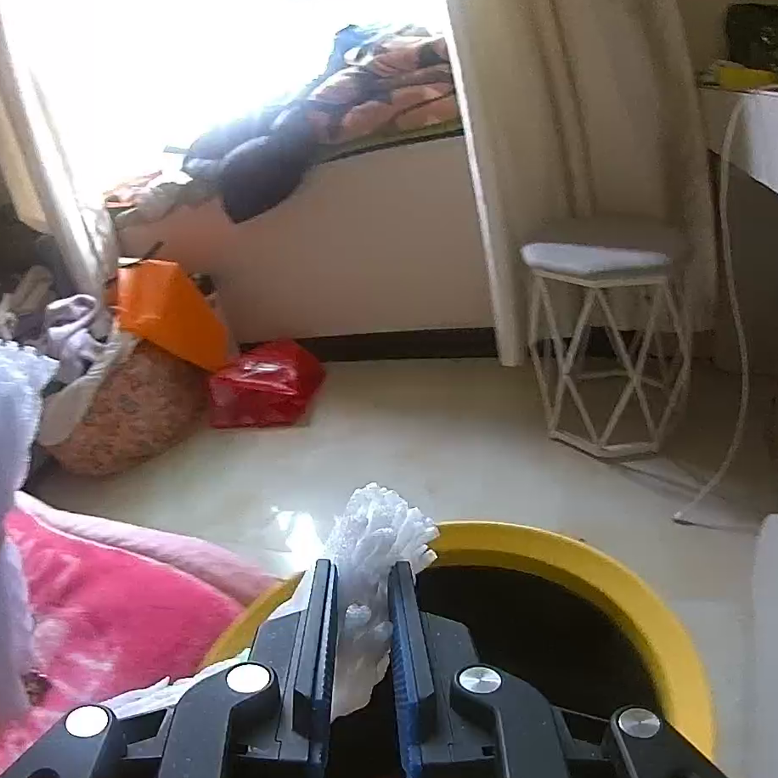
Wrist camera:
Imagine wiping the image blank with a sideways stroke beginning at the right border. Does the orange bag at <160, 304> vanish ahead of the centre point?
No.
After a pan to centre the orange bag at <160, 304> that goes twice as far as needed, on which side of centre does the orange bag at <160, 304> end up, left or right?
Right.
